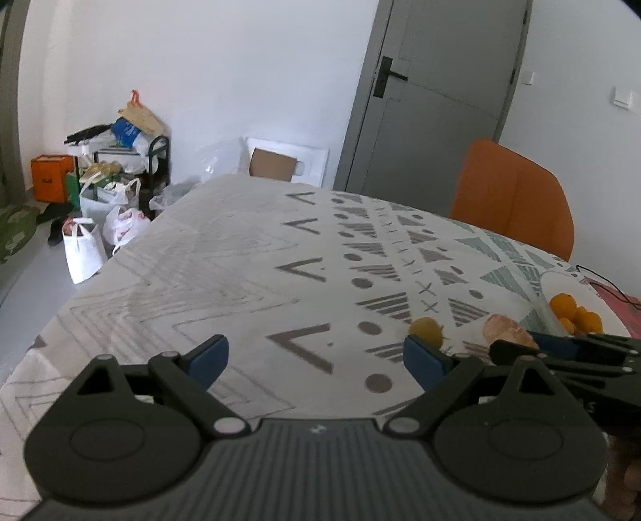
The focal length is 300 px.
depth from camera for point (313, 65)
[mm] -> about 1270 mm
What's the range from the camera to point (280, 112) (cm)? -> about 141.6 cm
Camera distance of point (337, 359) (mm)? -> about 187 mm
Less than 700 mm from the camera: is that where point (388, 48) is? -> no
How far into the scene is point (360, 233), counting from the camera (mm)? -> about 344 mm
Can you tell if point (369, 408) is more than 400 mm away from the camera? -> no
